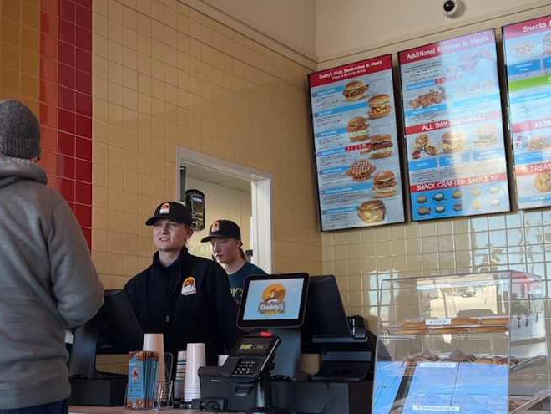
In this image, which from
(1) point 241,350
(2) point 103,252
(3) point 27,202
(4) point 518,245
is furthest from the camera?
(4) point 518,245

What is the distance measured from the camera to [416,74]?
17.4 feet

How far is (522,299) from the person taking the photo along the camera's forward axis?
2.09 m

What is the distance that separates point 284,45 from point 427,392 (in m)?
3.99

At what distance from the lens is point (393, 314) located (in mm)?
2206

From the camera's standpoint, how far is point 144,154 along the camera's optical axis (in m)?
4.25

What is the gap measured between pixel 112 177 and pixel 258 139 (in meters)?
1.46

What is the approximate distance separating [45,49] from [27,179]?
1.87 meters

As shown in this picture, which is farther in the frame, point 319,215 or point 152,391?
point 319,215

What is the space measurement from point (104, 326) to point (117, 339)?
0.24 ft

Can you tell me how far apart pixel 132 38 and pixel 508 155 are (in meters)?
2.57

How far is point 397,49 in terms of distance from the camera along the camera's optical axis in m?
5.55

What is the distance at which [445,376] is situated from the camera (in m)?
2.00

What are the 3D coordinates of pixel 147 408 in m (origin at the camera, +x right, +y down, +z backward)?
(-0.45, 0.71, -2.65)

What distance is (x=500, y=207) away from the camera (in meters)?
4.93

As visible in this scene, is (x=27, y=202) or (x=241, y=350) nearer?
(x=27, y=202)

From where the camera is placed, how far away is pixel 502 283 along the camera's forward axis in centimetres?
203

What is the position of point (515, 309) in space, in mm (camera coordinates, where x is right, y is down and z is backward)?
(666, 283, -2027)

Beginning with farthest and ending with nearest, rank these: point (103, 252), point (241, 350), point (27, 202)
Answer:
point (103, 252), point (241, 350), point (27, 202)

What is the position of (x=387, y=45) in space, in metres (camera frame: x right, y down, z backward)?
(0.85, -1.22, -5.59)

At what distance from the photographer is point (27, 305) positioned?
2.01 m

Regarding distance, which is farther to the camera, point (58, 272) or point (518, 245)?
point (518, 245)

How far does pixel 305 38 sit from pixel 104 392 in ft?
12.3
